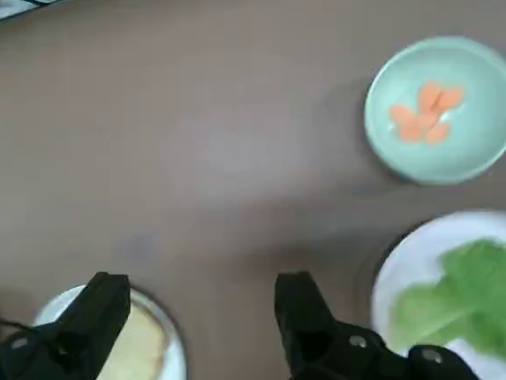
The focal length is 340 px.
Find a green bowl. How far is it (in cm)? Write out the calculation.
Position in the image: (449, 61)
Opposite edges: (435, 37), (435, 183)
Size in the image = 183 − 37 = 146 px
Real size ≈ 13.2 cm
Distance = focal length × real size / size in the image = 340 × 13.2 / 146 = 30.7 cm
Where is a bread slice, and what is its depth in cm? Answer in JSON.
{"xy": [136, 358], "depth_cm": 35.2}
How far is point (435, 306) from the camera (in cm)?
32.2
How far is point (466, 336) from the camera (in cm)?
32.0
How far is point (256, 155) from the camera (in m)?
0.365
